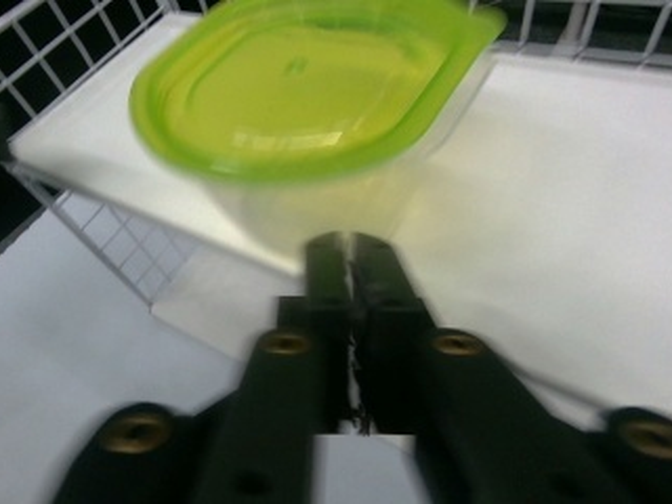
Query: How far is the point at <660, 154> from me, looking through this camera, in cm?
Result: 19.1cm, roughly.
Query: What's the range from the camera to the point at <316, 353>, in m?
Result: Roughly 0.071m from the viewpoint.
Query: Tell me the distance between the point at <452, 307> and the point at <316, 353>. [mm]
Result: Somewhere around 96mm.
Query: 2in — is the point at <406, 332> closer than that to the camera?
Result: No.
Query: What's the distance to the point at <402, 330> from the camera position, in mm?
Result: Around 80mm.
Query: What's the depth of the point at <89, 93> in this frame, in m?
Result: It's about 0.262m away.
